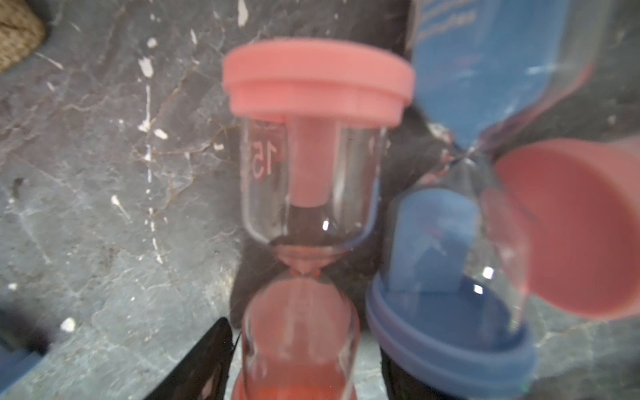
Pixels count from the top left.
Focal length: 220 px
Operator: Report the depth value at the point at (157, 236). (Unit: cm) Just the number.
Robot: 9.1
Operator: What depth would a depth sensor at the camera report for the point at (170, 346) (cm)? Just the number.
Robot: 10.4
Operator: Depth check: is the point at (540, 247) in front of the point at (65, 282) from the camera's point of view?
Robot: Yes.
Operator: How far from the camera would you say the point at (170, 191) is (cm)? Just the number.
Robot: 8.7
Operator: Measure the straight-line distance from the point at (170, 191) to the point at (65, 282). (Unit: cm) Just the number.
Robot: 6.6
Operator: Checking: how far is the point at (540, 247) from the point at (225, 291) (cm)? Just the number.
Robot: 11.0
